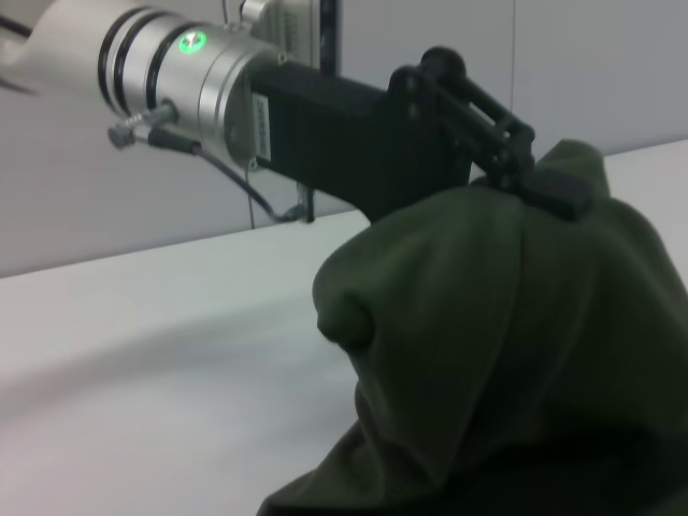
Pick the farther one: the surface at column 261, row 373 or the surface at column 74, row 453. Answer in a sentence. That would be the surface at column 261, row 373.
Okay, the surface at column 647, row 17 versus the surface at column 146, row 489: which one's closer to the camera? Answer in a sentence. The surface at column 146, row 489 is nearer.
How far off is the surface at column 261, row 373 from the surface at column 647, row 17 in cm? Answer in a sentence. It comes to 82 cm.
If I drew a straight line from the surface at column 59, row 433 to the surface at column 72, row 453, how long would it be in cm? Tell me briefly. Approximately 3 cm.
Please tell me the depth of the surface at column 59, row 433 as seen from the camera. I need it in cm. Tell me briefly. Roughly 42 cm.
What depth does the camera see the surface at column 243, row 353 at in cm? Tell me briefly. 50 cm or so.
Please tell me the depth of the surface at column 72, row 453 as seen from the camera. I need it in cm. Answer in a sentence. I'd estimate 40 cm.
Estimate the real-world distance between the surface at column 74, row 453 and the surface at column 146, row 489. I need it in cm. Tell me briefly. Approximately 7 cm.
